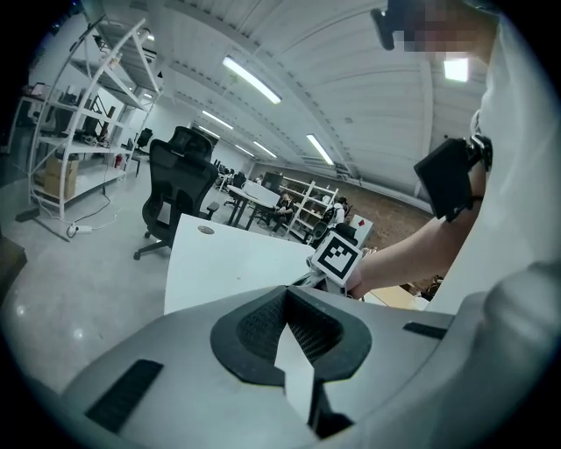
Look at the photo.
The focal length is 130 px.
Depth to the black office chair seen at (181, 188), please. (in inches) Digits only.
28.9
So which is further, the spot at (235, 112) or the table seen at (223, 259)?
spot at (235, 112)
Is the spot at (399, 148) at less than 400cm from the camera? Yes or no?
yes
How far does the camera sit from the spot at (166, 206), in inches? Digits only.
29.4
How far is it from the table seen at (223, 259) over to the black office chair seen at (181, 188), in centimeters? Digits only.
72.6
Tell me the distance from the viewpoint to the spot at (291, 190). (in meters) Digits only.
4.799
